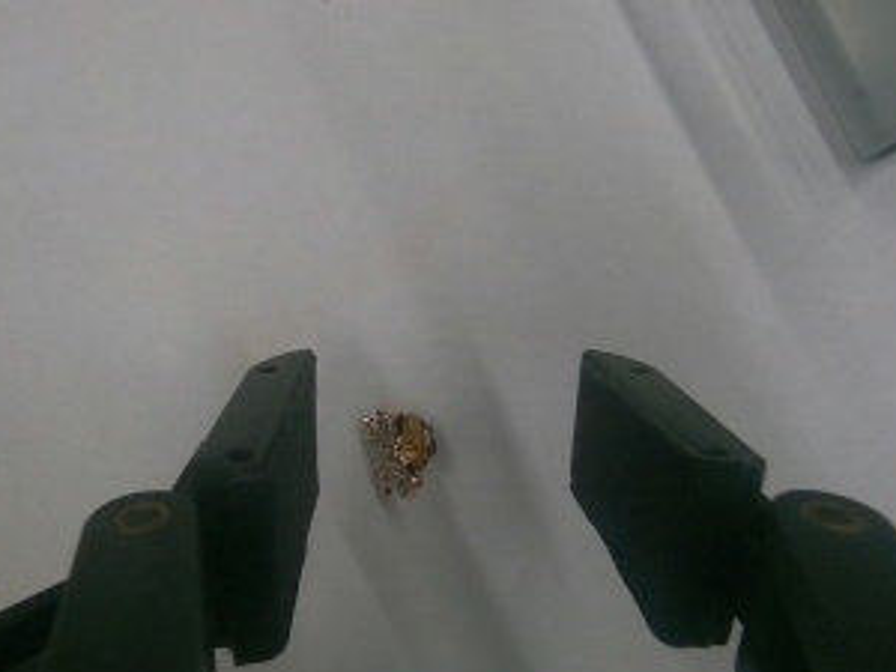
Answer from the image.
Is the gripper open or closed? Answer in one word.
Open
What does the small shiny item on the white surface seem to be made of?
It seems to be made of silvery metal with an amber-coloured stone or glass piece.
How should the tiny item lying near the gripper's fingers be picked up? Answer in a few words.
Gently, with a light, precise pinch
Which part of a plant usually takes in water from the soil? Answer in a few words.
The roots
